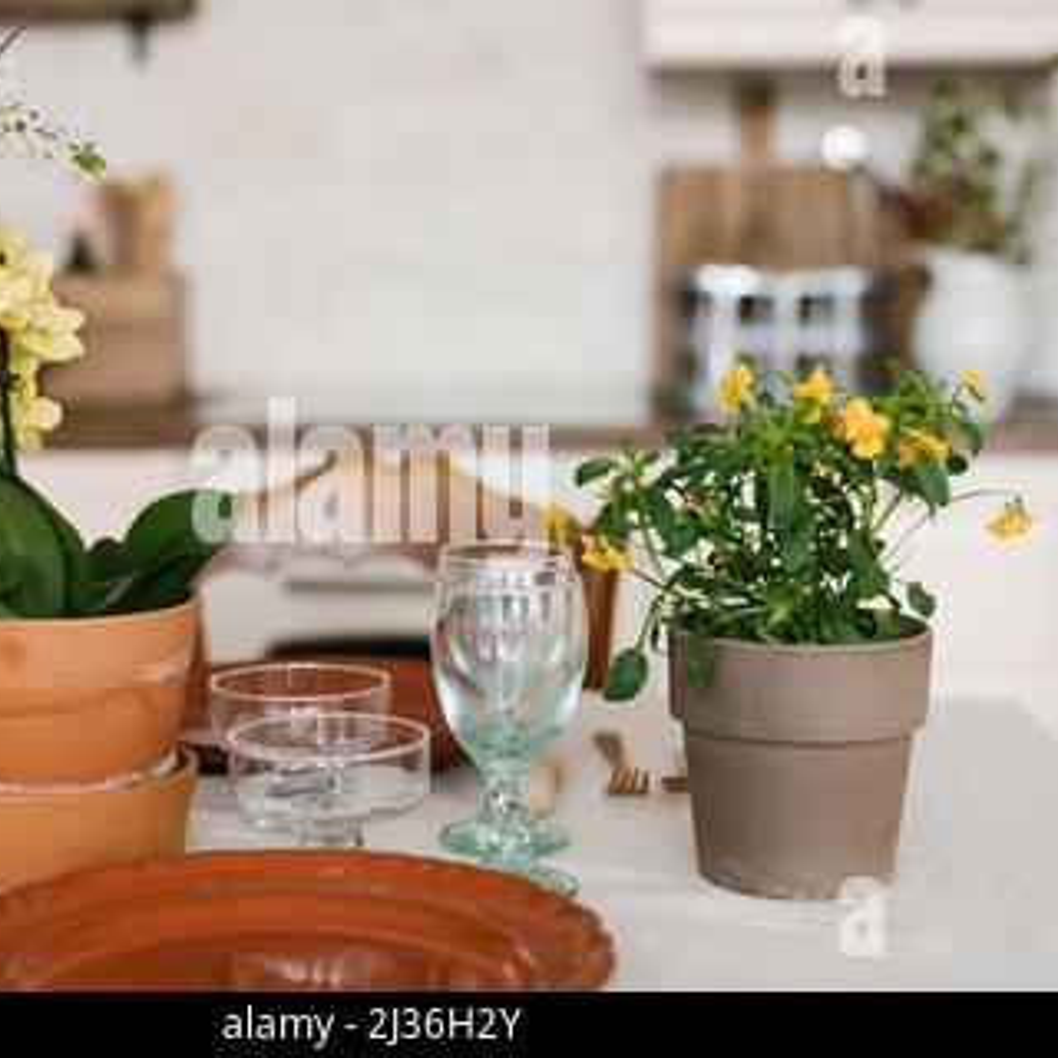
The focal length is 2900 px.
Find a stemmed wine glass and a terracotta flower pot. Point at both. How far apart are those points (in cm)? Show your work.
Stemmed wine glass: pixel (507, 686), depth ≈ 140.2 cm
Terracotta flower pot: pixel (51, 692), depth ≈ 134.8 cm
Difference across the image ≈ 21.4 cm
Depth difference = 140.2 - 134.8 = 5.4 cm
Straight-line distance = √(difference across the image² + depth difference²) = √(21.4² + 5.4²) = 22.1 cm
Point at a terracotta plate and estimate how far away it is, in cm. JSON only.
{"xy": [279, 930], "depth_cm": 126.4}
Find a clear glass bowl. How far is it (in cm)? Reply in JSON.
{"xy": [328, 775], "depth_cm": 135.7}
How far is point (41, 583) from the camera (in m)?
1.356
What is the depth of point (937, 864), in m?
1.415
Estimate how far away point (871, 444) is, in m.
1.300
